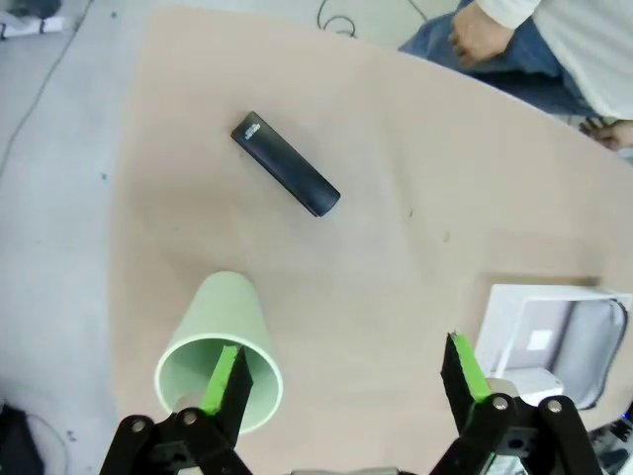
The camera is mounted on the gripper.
1. What distance separates pixel (602, 379) from the camera (metres)? Number only.
0.421
2. Give me the range from the camera to pixel (370, 228). Answer in metres. Number only.
0.382
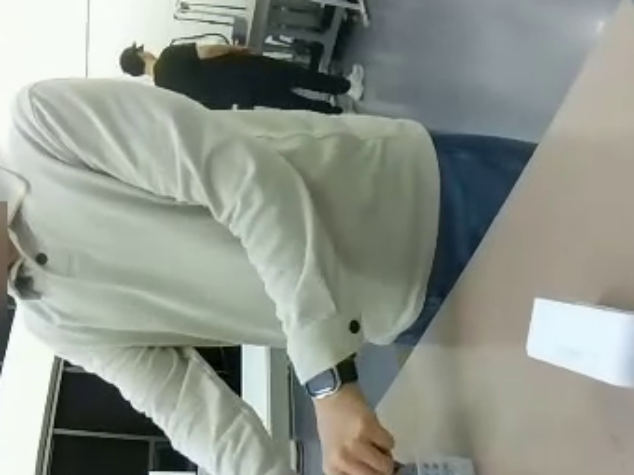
3. What distance separates pixel (45, 25) from the camera (metres)? Number only.
4.178
4. Give me the range from the camera to pixel (556, 4). Answer in metres. Number only.
2.315
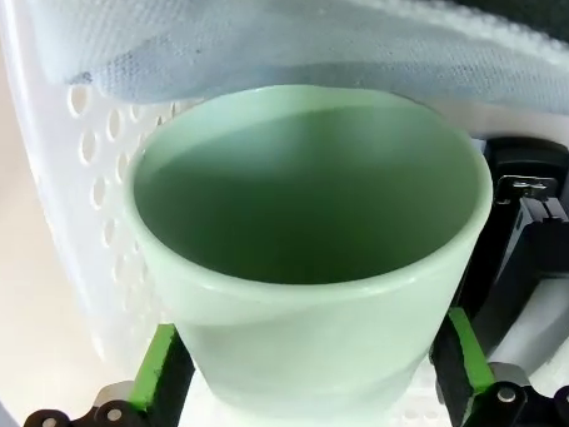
5. What distance separates pixel (308, 303) from the camera (metres)? Number only.
0.075
6. Give me the range from the camera to pixel (475, 175). Answer in metres. Number only.
0.098
